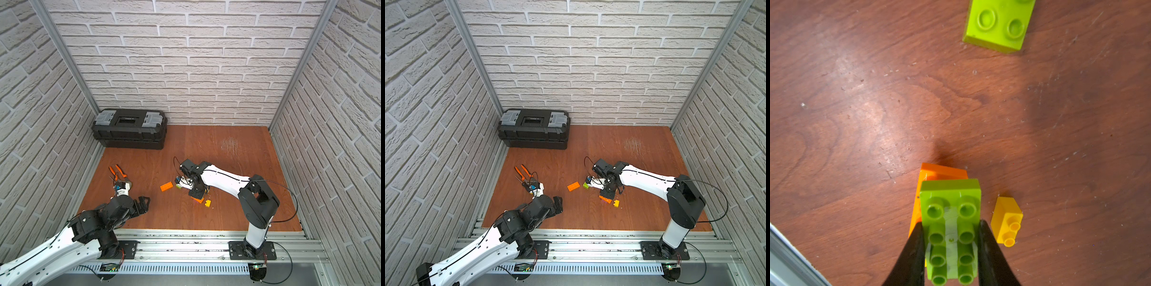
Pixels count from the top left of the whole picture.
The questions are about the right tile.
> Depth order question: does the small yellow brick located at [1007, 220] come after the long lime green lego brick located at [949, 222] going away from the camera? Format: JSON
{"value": true}
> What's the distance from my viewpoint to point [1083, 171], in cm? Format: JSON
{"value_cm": 15.1}
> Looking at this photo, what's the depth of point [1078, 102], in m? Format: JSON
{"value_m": 0.128}
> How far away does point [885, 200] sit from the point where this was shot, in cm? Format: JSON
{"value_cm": 13.9}
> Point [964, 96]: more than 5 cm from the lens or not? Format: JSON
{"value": true}
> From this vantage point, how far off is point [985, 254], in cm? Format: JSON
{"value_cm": 7.0}
